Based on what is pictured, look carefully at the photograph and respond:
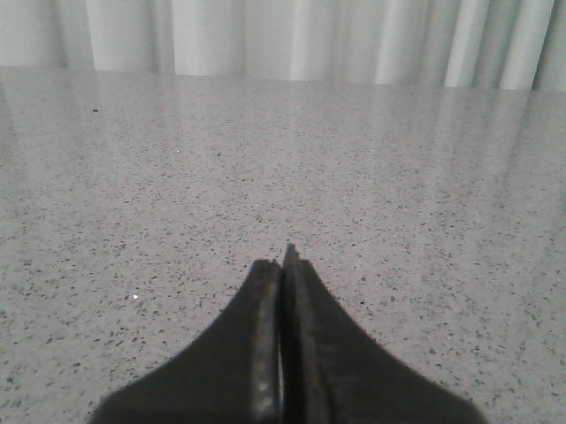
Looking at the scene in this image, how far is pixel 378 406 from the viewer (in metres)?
0.059

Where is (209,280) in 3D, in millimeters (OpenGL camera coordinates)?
(-40, -47, -232)

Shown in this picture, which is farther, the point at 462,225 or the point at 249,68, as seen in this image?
the point at 249,68

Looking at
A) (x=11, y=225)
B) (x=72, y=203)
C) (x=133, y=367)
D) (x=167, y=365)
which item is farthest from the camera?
(x=72, y=203)

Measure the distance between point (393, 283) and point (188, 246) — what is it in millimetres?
119

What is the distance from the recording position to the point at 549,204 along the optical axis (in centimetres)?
32.7

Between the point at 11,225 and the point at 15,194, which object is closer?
the point at 11,225

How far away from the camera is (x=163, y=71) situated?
2.303 ft

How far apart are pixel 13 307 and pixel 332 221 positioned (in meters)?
0.186

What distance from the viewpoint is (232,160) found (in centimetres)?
38.3

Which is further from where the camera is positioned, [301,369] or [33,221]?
[33,221]

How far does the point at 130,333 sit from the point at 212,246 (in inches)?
2.97

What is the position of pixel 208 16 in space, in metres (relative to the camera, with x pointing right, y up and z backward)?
(-0.112, 0.262, -0.648)

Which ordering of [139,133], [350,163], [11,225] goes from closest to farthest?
1. [11,225]
2. [350,163]
3. [139,133]

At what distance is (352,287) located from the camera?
0.231 metres

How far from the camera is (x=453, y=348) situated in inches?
7.70

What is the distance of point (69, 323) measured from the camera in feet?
0.659

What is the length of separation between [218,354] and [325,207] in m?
0.243

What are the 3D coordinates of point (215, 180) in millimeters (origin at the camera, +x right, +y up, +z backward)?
(-54, 9, -343)

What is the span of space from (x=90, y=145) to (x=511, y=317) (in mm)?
359

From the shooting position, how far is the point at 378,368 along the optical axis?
0.228 feet

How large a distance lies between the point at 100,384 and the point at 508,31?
71.6cm

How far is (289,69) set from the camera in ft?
2.245
